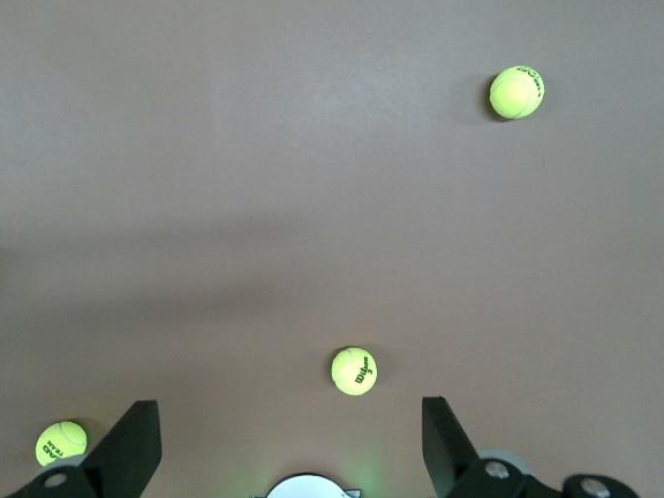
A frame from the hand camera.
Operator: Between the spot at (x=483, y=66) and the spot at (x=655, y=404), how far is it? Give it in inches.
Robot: roughly 24.6 in
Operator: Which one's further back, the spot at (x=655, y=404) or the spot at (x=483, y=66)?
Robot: The spot at (x=655, y=404) is deeper.
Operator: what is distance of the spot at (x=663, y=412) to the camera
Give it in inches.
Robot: I'd say 29.8 in.
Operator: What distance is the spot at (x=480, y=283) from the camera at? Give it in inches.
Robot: Its depth is about 27.0 in.
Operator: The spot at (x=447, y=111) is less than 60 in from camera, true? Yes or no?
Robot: yes
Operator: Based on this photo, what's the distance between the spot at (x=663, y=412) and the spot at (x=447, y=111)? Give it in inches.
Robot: The distance is about 24.6 in.
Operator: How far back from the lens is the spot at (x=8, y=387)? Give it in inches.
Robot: Somewhere near 26.8 in.
